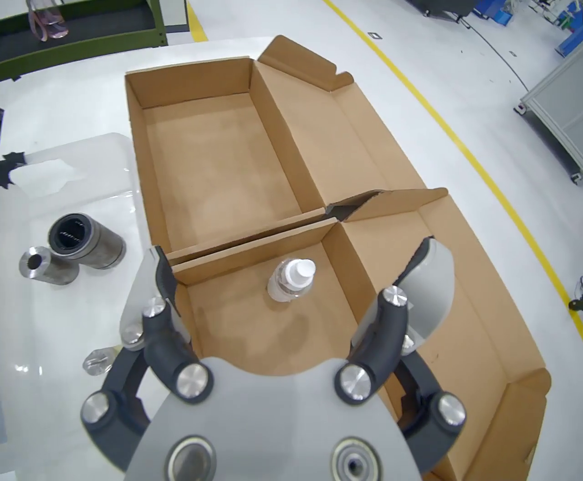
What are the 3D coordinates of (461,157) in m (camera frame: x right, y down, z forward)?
(1.261, -0.520, 1.460)

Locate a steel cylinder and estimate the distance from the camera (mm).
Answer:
[47,265], 231 mm

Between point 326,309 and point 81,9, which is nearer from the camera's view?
point 326,309

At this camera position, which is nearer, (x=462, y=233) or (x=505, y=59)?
(x=462, y=233)

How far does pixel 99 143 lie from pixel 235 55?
0.39 m

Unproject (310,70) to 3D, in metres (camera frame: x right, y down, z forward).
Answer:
(0.055, -0.330, 0.435)

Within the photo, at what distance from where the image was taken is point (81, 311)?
264 mm

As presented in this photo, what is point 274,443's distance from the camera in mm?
47

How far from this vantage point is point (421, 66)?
1.88 metres

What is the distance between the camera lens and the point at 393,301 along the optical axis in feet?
0.27

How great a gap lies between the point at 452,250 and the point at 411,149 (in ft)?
4.21

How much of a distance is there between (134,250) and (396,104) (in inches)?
74.37

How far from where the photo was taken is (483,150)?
1.56 meters

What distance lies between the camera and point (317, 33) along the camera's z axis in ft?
5.72

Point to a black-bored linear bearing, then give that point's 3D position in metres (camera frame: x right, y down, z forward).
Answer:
(88, 241), at (-0.210, 0.011, 0.227)

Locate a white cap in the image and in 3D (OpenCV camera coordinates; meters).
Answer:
[292, 280], at (0.008, 0.043, 0.193)

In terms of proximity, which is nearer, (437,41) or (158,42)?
(158,42)

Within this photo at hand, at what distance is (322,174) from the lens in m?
0.31

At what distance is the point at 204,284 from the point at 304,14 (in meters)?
2.59

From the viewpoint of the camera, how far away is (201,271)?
260 mm
